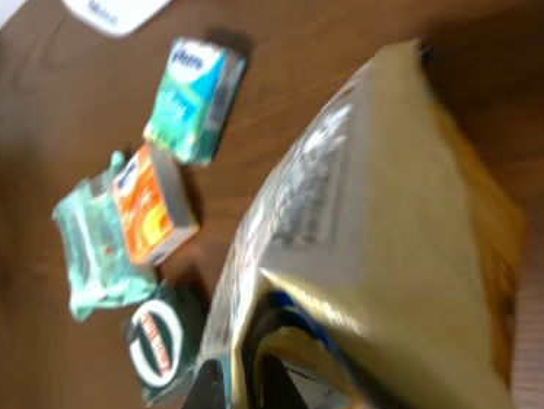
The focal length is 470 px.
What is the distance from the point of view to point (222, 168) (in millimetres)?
320

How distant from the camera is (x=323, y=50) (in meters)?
0.280

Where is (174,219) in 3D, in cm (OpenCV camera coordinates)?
(-6.5, 1.0, 30.8)

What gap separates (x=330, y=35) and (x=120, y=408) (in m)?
0.312

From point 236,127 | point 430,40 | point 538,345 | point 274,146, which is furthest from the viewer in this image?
point 236,127

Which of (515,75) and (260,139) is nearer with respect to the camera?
(515,75)

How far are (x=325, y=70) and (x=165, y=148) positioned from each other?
0.128 m

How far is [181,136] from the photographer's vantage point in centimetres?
30.6

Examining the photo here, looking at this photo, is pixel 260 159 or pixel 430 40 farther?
pixel 260 159

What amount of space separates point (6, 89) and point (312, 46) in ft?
1.549

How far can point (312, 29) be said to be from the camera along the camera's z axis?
28.6 centimetres

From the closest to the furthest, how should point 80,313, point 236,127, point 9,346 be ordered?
1. point 236,127
2. point 80,313
3. point 9,346

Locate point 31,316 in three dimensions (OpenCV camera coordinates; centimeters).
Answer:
(-25.3, 11.7, 47.1)

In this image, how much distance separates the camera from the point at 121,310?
0.374 metres

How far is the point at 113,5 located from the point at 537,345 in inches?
14.26

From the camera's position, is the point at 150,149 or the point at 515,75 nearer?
the point at 515,75

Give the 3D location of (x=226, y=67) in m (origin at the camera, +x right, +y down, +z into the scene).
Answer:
(-0.029, -0.086, 0.301)

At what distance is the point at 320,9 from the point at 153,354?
0.787ft

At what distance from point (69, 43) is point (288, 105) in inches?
12.35

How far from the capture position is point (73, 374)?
40.8 centimetres

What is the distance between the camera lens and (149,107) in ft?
1.246

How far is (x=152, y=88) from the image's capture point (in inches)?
15.01

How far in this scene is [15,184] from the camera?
21.00 inches
